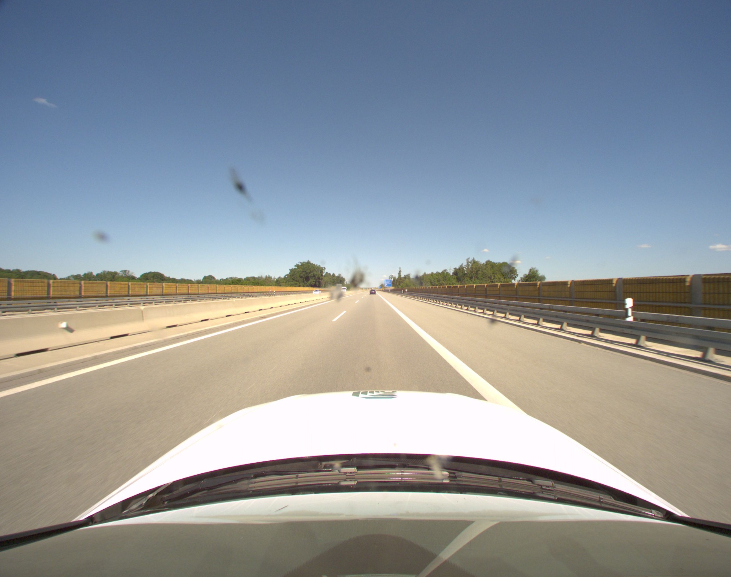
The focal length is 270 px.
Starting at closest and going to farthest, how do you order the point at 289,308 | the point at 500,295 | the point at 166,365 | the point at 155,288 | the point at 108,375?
the point at 108,375 < the point at 166,365 < the point at 500,295 < the point at 289,308 < the point at 155,288

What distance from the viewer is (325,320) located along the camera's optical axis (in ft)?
44.7

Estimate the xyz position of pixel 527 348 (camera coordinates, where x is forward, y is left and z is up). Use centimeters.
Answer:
(671, -384, -150)

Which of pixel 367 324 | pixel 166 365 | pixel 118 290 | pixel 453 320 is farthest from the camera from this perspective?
pixel 118 290

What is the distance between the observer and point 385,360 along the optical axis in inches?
229

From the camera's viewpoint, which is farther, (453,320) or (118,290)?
(118,290)

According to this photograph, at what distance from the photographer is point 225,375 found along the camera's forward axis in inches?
195

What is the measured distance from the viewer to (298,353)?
21.2ft

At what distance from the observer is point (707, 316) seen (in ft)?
20.7

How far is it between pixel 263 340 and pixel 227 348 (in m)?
1.24

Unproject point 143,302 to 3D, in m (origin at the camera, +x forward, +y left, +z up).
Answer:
(24.83, 20.60, -1.40)

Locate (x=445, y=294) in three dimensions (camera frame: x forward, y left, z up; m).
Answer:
(29.08, -7.95, -0.80)

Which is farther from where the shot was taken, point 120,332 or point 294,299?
point 294,299

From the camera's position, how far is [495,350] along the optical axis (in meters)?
6.52

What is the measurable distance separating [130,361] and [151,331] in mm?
3735

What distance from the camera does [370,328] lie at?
10416 mm

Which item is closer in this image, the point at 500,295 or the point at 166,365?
the point at 166,365

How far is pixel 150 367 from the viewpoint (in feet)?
18.1

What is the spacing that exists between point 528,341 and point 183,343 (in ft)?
32.3

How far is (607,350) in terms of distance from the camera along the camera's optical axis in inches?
257

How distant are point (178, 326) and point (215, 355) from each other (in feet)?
17.5

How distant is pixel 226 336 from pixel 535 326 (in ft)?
35.6

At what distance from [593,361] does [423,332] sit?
4.73 metres
